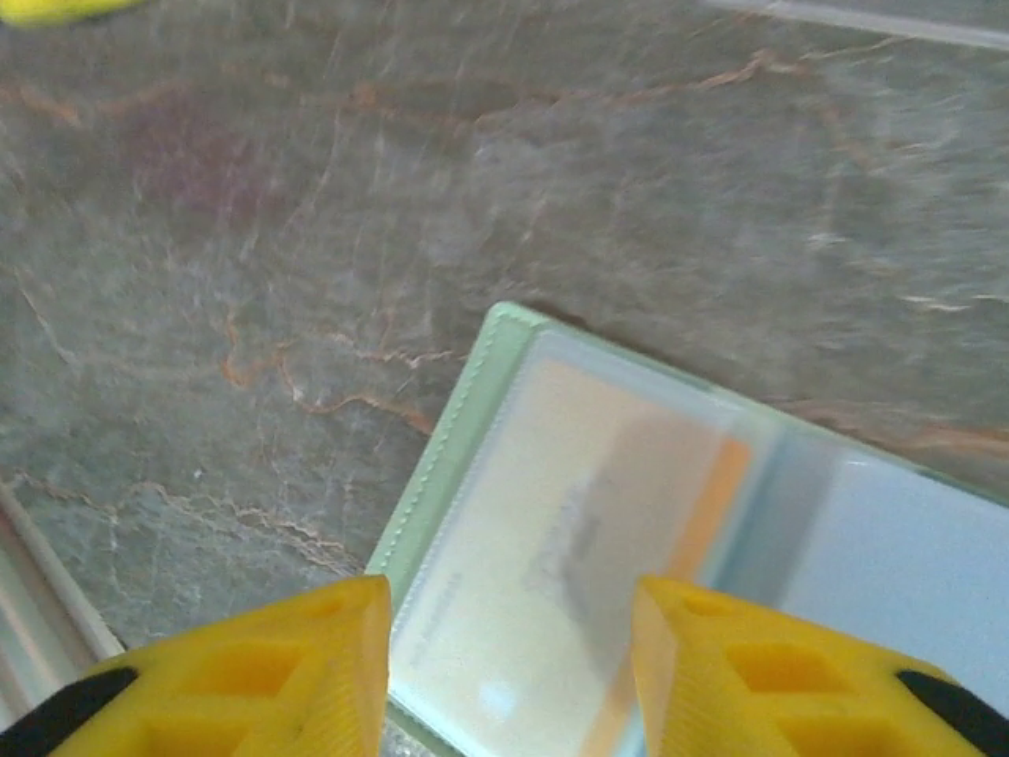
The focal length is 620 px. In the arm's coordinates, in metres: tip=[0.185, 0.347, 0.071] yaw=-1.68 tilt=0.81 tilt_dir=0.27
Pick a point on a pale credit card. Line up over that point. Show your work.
Pale credit card: at (552, 552)
Spot straight below the gripper: (594, 587)
Gap right in the image ≈ -0.010 m
Gap up in the image ≈ 0.008 m
Image right, in the arm's axes = (cos(yaw), sin(yaw)) = (cos(-1.68), sin(-1.68)) = (-0.109, -0.994)
Image up, in the arm's axes = (-sin(yaw), cos(yaw)) = (0.994, -0.109)
Move = gap right × image right + gap up × image up = -0.010 × (-0.109, -0.994) + 0.008 × (0.994, -0.109) = (0.009, 0.009) m
New position = tip + move = (0.185, 0.347) + (0.009, 0.009) = (0.194, 0.356) m
Length of the move = √(0.009² + 0.009²) = 0.013 m
Lined up to begin with (within 0.02 m)? 0.013 < 0.02, so yes
